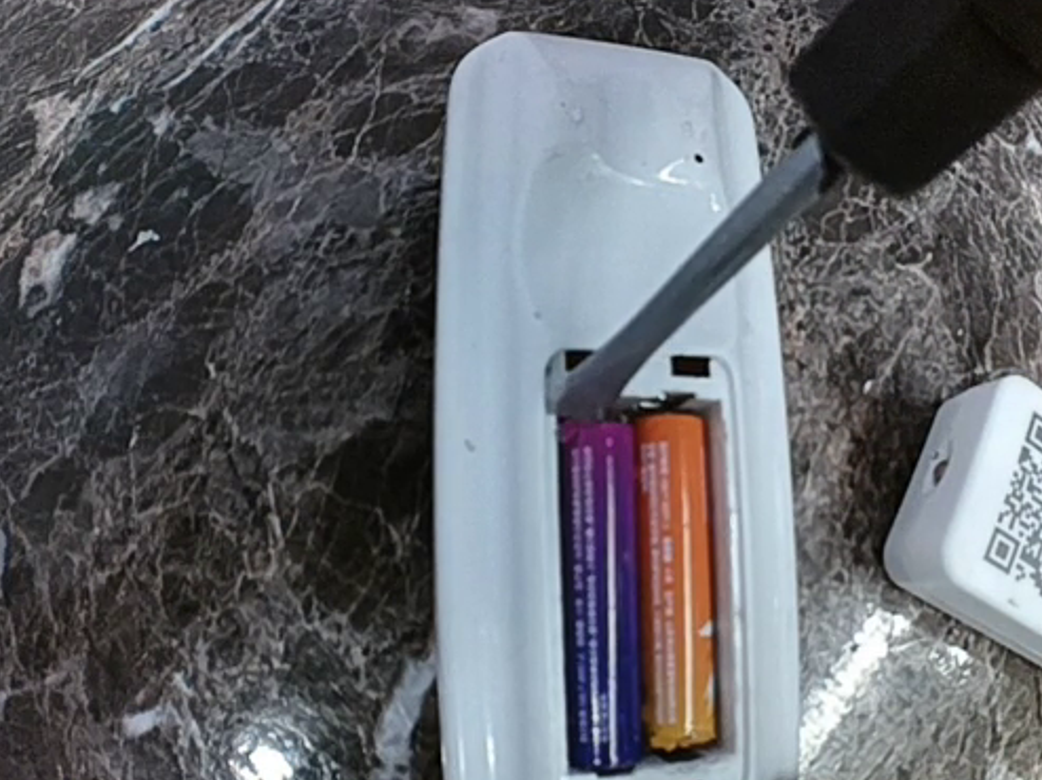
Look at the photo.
Length of the purple battery at <602, 603> (longest side)?
A. 4.1 centimetres
B. 2.0 centimetres

A

Which object has the greater depth, the screwdriver at <967, 24> or the purple battery at <602, 603>?
A. the screwdriver
B. the purple battery

B

